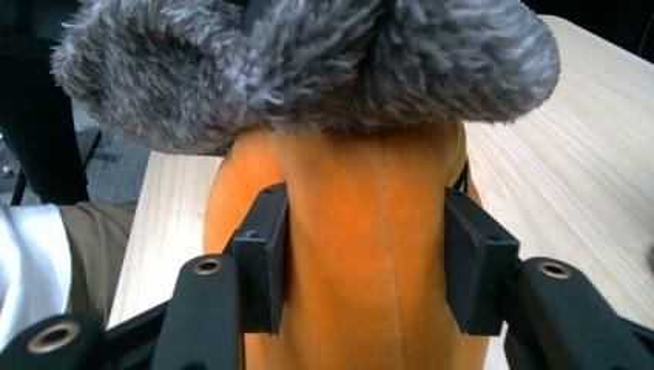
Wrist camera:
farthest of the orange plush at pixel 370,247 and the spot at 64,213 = the spot at 64,213
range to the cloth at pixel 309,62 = 6.6 cm
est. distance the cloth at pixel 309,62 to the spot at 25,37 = 36.5 cm
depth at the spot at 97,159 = 121.5 cm
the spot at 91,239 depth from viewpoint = 29.4 cm
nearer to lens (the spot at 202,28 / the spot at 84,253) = the spot at 202,28
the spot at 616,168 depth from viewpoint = 27.8 cm
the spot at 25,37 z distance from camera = 29.5 cm
